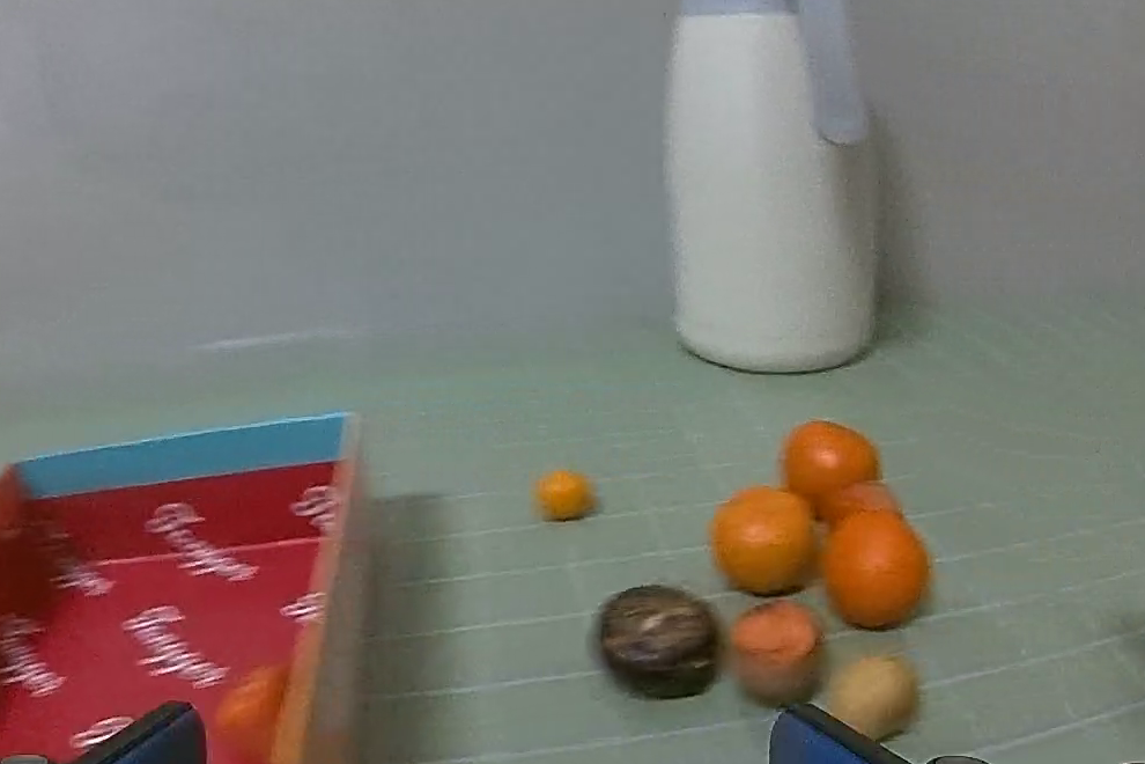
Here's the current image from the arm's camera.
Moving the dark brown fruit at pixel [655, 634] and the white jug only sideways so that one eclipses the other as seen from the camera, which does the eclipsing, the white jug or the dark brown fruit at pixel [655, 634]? the dark brown fruit
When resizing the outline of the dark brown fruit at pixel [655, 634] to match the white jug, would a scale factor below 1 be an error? yes
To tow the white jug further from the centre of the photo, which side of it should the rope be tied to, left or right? right
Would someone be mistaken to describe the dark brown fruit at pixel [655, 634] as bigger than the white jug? yes
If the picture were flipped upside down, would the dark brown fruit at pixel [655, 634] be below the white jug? no
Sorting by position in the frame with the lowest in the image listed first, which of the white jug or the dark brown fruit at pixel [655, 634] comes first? the dark brown fruit
